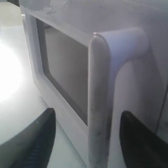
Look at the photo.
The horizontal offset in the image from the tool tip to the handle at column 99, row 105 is 8 millimeters right.
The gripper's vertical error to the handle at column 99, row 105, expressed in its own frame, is 16 millimeters up.
